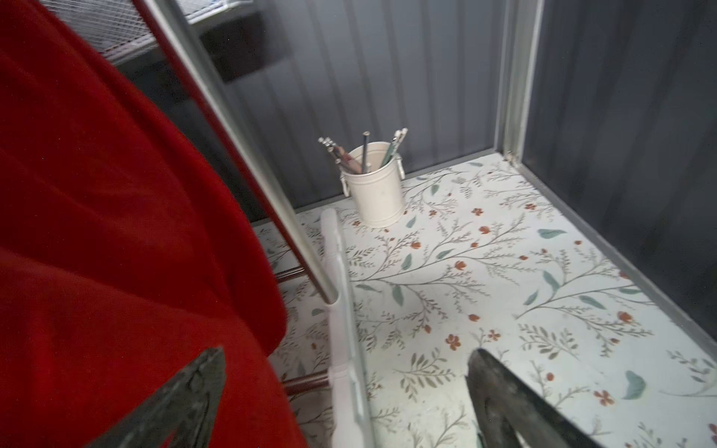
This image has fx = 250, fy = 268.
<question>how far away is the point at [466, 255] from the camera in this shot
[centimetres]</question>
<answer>About 37.5 cm.</answer>
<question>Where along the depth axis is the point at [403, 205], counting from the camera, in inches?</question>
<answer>Roughly 18.6 in from the viewpoint.</answer>
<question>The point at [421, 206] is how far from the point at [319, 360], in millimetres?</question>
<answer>Roughly 302 mm in a straight line.</answer>
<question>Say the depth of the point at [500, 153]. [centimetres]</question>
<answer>52.0 cm or so.</answer>
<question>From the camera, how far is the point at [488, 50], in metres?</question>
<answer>It's about 0.431 m away.</answer>
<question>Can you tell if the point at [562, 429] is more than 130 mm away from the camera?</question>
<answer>no</answer>
